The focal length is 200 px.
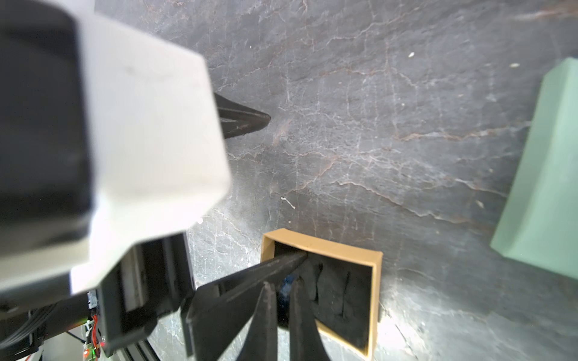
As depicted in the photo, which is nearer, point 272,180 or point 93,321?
point 272,180

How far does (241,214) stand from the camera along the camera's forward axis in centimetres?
19.3

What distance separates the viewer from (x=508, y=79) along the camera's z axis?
10.1cm

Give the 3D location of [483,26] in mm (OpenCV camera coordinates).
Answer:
(106, -76, 106)

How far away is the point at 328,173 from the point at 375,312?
3.28 inches

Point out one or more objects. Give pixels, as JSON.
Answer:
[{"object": "box", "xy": [331, 248]}]

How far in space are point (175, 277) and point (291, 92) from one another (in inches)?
5.82

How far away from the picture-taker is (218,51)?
0.216 meters

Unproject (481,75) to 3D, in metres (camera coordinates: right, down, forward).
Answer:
(0.104, -0.051, 0.106)

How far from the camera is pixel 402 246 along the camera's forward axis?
0.123 meters

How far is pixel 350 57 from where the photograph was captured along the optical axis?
5.60 inches

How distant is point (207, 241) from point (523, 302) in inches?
9.10

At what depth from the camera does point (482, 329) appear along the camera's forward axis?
0.103m

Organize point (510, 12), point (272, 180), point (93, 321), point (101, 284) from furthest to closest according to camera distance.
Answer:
1. point (93, 321)
2. point (272, 180)
3. point (510, 12)
4. point (101, 284)

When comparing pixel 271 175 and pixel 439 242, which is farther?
pixel 271 175

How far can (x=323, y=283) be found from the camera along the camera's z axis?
12.8cm

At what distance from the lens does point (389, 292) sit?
0.126 m

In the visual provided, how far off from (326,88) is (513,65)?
0.319 feet
